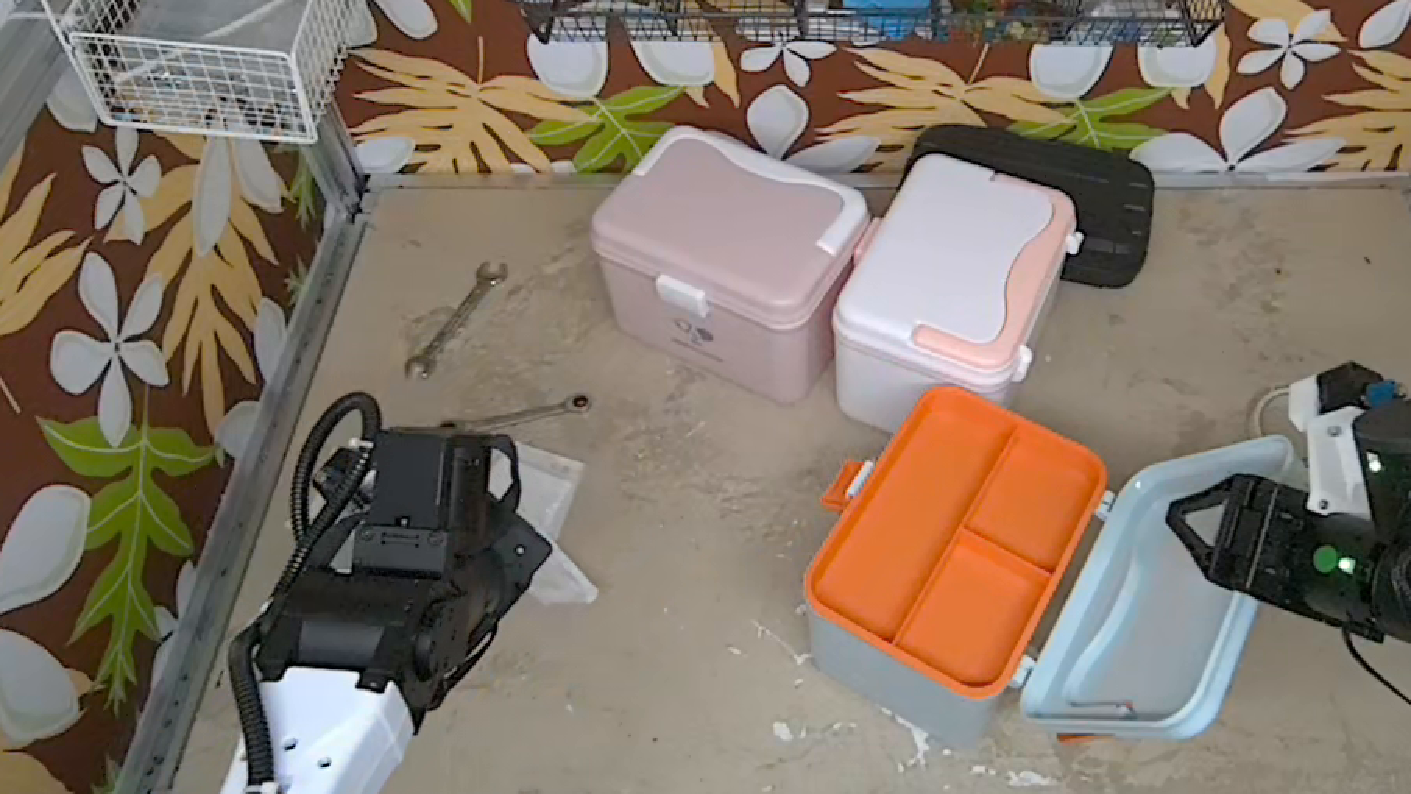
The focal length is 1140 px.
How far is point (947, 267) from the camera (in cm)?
96.5
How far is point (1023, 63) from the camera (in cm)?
116.5
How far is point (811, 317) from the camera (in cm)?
96.0
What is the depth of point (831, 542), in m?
0.834
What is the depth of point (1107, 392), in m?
1.067
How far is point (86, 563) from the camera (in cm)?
83.7
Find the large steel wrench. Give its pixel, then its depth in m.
(418, 365), 1.085 m
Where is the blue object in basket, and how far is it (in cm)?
(892, 5), 96.0 cm
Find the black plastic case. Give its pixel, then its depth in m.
(1110, 194), 1.152 m
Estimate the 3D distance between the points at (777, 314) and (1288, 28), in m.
0.595
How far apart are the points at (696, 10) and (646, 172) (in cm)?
18.7
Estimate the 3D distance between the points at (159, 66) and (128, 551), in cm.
38.6
